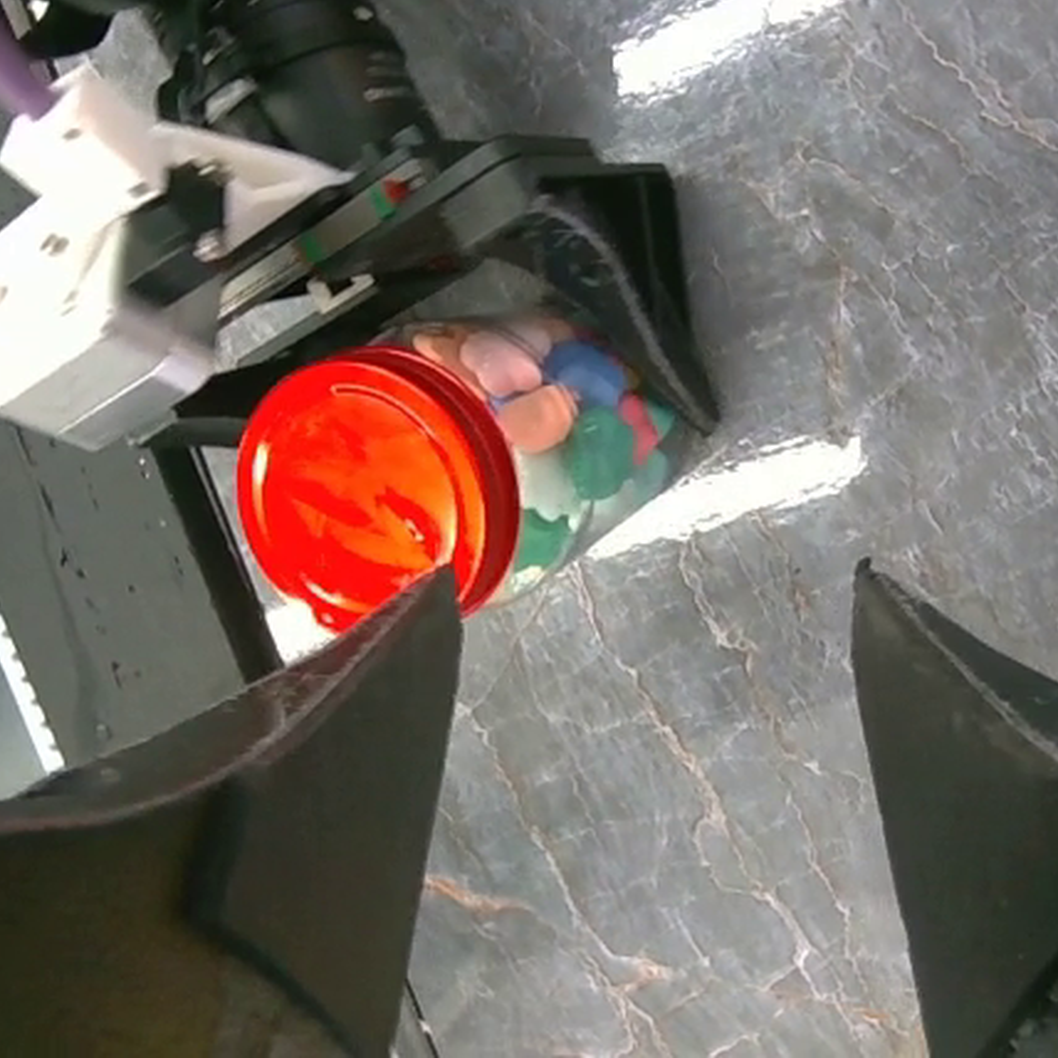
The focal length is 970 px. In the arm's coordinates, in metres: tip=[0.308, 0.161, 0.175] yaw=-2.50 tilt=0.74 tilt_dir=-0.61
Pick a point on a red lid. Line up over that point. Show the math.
Red lid: at (379, 478)
Going straight down, the gripper lands at: (803, 445)
Error right in the image ~ -0.070 m
Error up in the image ~ 0.010 m, ignoring height (the point only appears below the landing spot because of the viewpoint)
Image right, in the arm's axes = (cos(yaw), sin(yaw)) = (cos(-2.50), sin(-2.50)) = (-0.801, -0.598)
Image up, in the arm's axes = (-sin(yaw), cos(yaw)) = (0.598, -0.801)
Move = error right * image right + error up * image up = -0.070 * (-0.801, -0.598) + 0.010 * (0.598, -0.801) = (0.062, 0.034) m
Goal = tip + move = (0.308, 0.161) + (0.062, 0.034) = (0.370, 0.195) m
Length of the move = sqrt(0.062**2 + 0.034**2) = 0.071 m
Lined up before moving (within 0.02 m)? 0.071 >= 0.02, so no
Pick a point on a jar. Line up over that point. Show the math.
Jar: at (483, 446)
Going straight down, the gripper lands at: (803, 445)
Error right in the image ~ -0.049 m
Error up in the image ~ 0.017 m
Image right, in the arm's axes = (cos(yaw), sin(yaw)) = (cos(-2.50), sin(-2.50)) = (-0.801, -0.598)
Image up, in the arm's axes = (-sin(yaw), cos(yaw)) = (0.598, -0.801)
Move = error right * image right + error up * image up = -0.049 * (-0.801, -0.598) + 0.017 * (0.598, -0.801) = (0.049, 0.016) m
Goal = tip + move = (0.308, 0.161) + (0.049, 0.016) = (0.357, 0.177) m
Length of the move = sqrt(0.049**2 + 0.016**2) = 0.052 m
Lined up before moving (within 0.02 m)? 0.052 >= 0.02, so no
